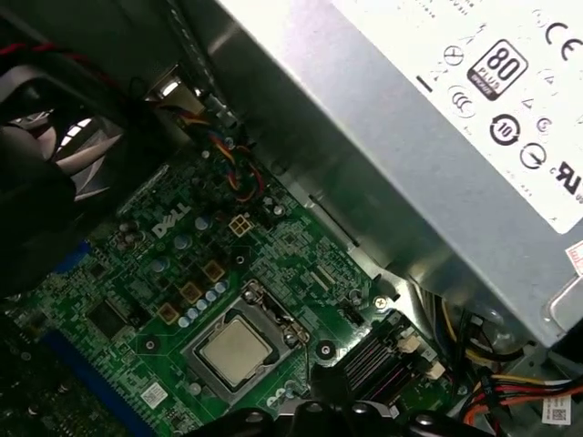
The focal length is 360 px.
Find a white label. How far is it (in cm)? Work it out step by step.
Pixel: (155, 395)
Edges: (146, 403), (162, 388)
Size in pixels = sqrt((162 - 146)**2 + (403 - 388)**2) = 22 px
True size ~ 1.4 cm
Distance from the camera = focal length * true size / size in pixels = 360 * 1.4 / 22 = 22.9 cm
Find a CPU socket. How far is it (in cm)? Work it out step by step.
Pixel: (253, 336)
Edges: (206, 383), (282, 307)
Size in pixels = sqrt((282 - 206)**2 + (383 - 307)**2) = 107 px
True size ~ 6.5 cm
Distance from the camera = focal length * true size / size in pixels = 360 * 6.5 / 107 = 21.9 cm
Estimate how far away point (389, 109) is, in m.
0.08
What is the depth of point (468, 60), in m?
0.08
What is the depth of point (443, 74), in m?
0.08
